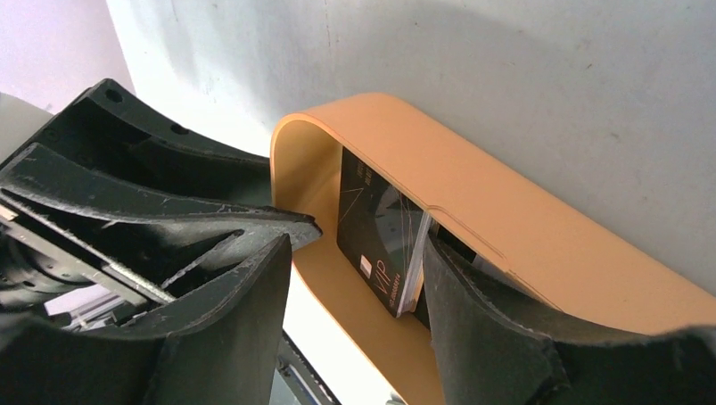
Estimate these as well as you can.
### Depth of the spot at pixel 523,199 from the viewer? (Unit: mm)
112

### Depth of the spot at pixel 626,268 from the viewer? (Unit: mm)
97

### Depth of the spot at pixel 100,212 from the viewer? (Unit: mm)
152

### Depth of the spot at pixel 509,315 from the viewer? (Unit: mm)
77

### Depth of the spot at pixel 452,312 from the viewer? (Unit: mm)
103

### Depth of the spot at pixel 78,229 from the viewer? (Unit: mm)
161

